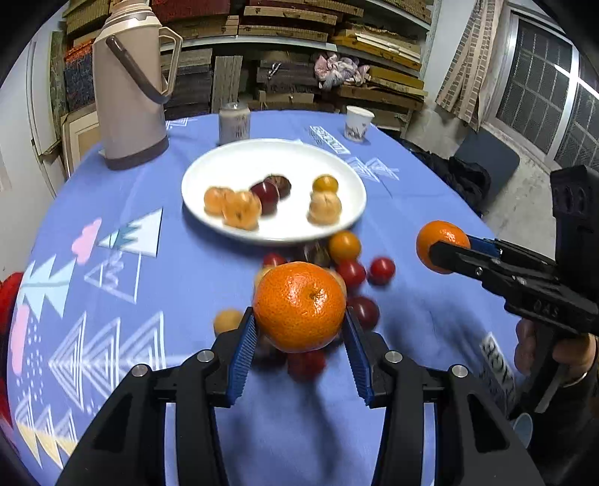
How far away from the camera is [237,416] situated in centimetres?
14.4

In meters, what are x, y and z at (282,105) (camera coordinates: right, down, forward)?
(-0.114, -0.934, 1.223)

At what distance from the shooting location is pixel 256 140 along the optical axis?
14.70 inches

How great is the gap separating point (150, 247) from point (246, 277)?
13.0cm

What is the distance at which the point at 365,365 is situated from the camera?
2.91 inches

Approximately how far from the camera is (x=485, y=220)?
1.13 meters

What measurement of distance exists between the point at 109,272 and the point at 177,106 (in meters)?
1.32

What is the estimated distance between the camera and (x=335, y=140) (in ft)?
1.70

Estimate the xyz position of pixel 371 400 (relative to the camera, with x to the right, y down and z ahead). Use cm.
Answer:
(2.3, 4.8, 6.2)

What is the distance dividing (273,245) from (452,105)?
5.408 ft

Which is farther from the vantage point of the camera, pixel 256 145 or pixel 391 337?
pixel 256 145

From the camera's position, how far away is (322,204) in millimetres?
270

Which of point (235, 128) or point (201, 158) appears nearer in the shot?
point (201, 158)

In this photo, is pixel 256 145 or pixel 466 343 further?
pixel 256 145

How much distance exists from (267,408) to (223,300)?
0.361 feet

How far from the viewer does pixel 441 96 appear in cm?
111.5

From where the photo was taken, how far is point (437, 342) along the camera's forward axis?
0.21m

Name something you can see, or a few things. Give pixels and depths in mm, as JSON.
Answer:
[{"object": "bench", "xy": [430, 321], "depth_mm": 225}, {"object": "white plate", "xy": [243, 164], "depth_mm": 362}, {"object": "cloth", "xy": [430, 179], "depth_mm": 465}]
